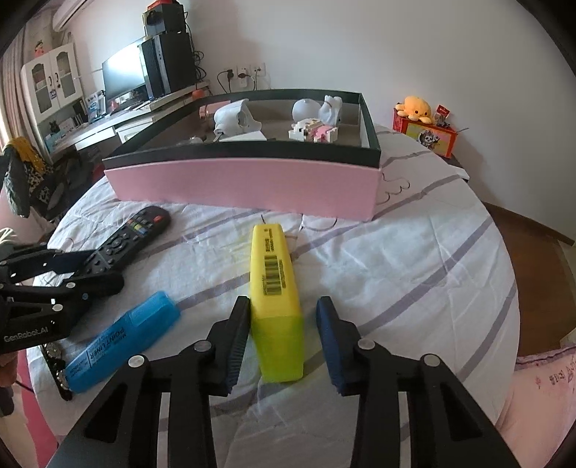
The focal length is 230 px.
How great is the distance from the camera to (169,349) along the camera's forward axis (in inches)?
4.06

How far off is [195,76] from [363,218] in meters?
1.39

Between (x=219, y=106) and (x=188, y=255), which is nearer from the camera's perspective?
(x=188, y=255)

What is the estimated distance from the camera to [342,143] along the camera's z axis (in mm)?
267

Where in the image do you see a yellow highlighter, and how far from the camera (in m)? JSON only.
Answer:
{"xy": [276, 289], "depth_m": 0.105}

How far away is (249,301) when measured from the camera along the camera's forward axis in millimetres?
102

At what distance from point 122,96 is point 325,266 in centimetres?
196.8

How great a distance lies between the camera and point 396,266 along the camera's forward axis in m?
0.14

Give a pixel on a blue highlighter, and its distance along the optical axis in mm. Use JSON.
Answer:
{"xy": [121, 342], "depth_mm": 92}

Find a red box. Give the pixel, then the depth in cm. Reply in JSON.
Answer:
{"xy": [443, 142], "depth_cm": 89.3}

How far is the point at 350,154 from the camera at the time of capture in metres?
0.14

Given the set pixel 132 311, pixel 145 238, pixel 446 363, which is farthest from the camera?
pixel 145 238

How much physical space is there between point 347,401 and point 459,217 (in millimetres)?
180

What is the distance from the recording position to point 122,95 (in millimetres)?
1050

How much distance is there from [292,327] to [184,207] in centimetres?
15.7

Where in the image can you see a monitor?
[125, 77]

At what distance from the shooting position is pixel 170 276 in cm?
14.0

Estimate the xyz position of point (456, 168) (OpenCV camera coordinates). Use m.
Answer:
(0.832, -0.334, 0.865)

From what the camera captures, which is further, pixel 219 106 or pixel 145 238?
pixel 219 106

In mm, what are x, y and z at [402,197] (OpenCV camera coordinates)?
(104, -34, 186)

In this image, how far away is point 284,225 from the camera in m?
0.17
